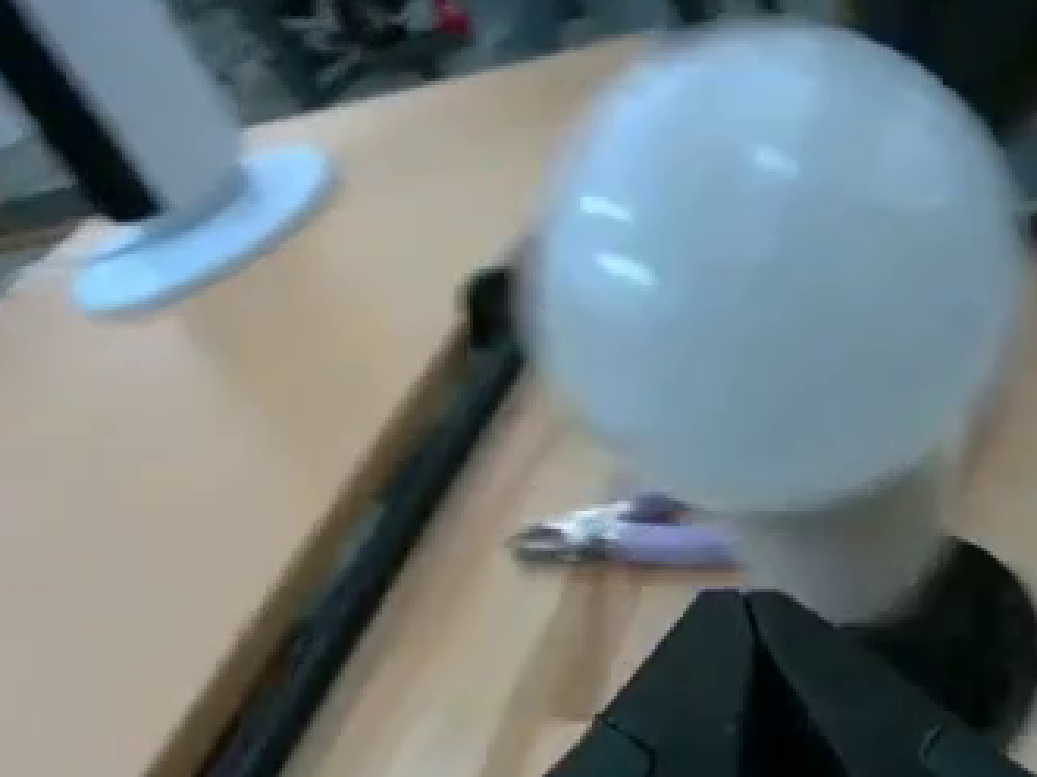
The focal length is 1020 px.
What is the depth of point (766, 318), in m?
0.11
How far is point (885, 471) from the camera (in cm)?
11.5
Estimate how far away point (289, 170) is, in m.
1.07
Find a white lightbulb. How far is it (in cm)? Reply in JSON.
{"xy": [778, 289], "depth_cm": 10.8}
